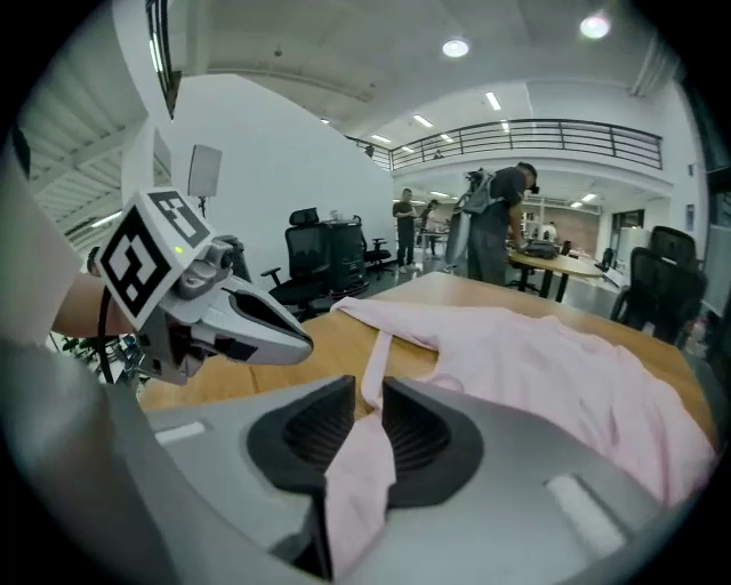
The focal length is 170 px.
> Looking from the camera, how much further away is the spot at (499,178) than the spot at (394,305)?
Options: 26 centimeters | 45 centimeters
45 centimeters
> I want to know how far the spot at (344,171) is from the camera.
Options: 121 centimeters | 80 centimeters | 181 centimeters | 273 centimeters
273 centimeters
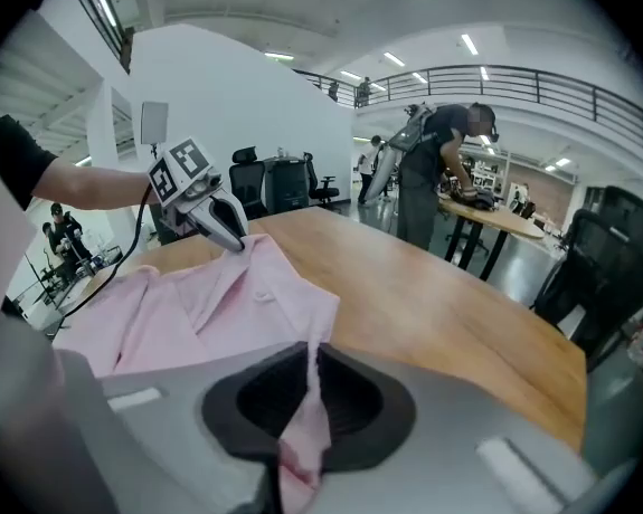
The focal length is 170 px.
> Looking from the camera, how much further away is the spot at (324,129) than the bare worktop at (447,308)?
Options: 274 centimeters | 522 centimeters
274 centimeters
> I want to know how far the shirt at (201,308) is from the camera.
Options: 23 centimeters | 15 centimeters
23 centimeters
